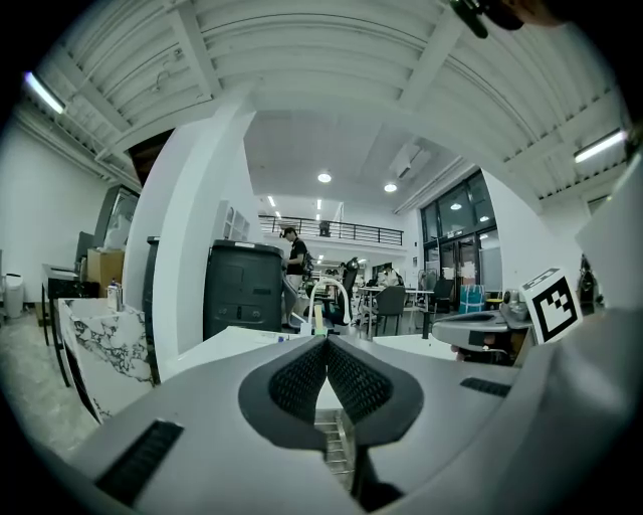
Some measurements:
The faucet at x=344, y=292 lies at roughly 2.1 feet from the camera.
Point x=260, y=190 lies at roughly 19.8 feet from the camera.
Point x=438, y=164 lies at roughly 13.4 feet from the camera.
Point x=387, y=217 lies at roughly 23.6 feet from the camera.
Point x=224, y=163 lies at roughly 2.9 feet from the camera.
Point x=369, y=255 lies at roughly 22.7 feet from the camera.
Along the camera's viewing axis, point x=353, y=163 is 16.8 feet out.
